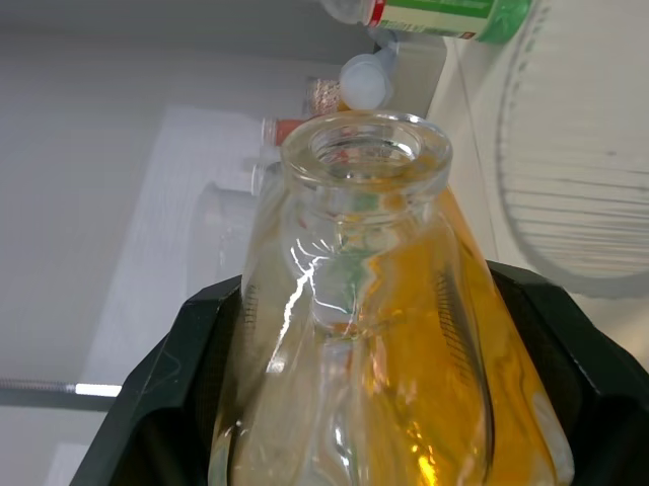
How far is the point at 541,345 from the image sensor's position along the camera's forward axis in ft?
0.221

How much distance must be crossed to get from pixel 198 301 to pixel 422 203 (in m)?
0.047

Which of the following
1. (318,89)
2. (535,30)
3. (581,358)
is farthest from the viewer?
(318,89)

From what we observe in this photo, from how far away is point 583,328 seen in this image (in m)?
0.066

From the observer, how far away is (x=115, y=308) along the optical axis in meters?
0.600

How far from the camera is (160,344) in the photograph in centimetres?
6.7

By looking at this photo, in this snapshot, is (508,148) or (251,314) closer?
(251,314)

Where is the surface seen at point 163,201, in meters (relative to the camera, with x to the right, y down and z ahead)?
(-0.274, -0.069, 0.682)

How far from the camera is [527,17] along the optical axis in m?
0.261

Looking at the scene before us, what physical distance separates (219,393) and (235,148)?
720 millimetres

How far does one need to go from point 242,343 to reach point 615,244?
17.4cm

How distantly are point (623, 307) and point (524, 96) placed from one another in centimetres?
15.2

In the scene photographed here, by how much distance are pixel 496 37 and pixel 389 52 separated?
0.175 metres

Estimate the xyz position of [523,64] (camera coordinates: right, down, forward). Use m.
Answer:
(0.132, -0.117, 0.260)

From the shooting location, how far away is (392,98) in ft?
1.472

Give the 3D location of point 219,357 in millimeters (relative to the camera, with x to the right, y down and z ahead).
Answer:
(-18, 20, 68)

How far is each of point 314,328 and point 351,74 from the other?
421mm

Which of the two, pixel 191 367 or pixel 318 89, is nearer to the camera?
pixel 191 367

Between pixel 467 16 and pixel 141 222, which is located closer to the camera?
pixel 467 16

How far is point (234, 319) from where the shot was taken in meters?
0.076

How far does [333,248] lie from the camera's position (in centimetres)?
7.6

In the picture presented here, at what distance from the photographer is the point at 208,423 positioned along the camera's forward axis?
6.3cm

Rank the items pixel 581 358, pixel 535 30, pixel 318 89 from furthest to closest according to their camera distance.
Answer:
pixel 318 89 > pixel 535 30 > pixel 581 358
